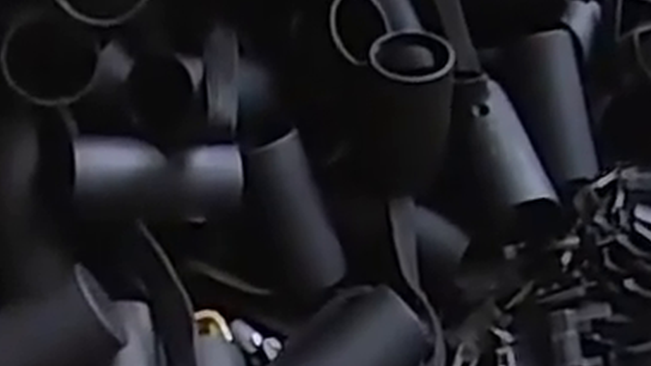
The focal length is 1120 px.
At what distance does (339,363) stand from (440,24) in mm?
138

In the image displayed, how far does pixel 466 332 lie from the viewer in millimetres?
424

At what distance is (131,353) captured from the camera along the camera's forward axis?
379 millimetres

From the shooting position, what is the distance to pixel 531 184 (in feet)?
1.380

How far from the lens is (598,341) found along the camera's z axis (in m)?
0.415

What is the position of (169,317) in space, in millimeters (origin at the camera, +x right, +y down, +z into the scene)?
(-52, 45, 378)

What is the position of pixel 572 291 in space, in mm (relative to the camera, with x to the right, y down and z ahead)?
(95, 41, 424)

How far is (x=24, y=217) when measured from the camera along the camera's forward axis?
0.396 meters

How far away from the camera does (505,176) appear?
1.389ft

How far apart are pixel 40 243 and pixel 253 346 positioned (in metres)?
0.089

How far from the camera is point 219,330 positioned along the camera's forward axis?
42.9 cm

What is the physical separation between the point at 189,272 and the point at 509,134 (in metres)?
0.133

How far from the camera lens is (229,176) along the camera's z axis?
0.403 meters

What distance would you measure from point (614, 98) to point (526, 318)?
0.348 feet

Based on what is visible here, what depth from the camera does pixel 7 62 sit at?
360 mm

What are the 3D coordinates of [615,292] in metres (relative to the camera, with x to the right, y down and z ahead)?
(0.111, 0.042, 0.422)
